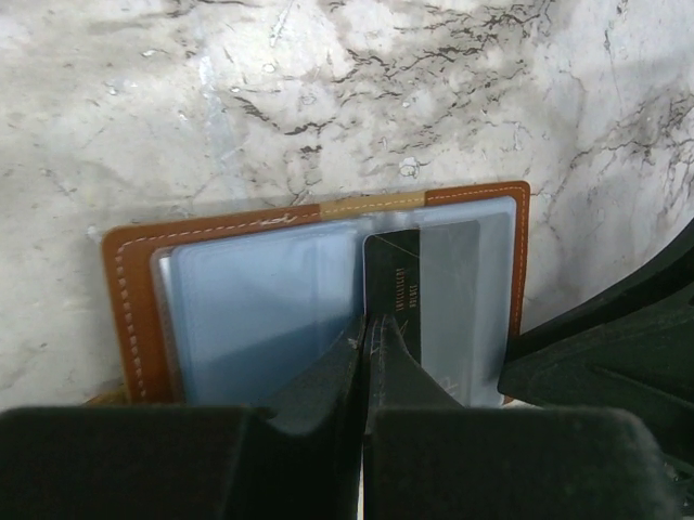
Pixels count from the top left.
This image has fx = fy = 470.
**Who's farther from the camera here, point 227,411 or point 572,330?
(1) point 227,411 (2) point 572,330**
(2)

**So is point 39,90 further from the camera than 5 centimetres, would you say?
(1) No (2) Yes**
(2)

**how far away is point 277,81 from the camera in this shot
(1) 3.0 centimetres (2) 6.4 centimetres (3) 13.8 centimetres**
(3)

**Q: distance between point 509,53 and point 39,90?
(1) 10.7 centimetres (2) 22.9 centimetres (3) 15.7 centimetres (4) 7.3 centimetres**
(3)

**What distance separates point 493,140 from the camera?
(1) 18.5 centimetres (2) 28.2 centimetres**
(1)

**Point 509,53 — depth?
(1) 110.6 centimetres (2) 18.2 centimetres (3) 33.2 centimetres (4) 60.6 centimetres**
(2)

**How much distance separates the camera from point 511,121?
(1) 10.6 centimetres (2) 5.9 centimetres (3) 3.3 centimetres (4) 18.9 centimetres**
(4)

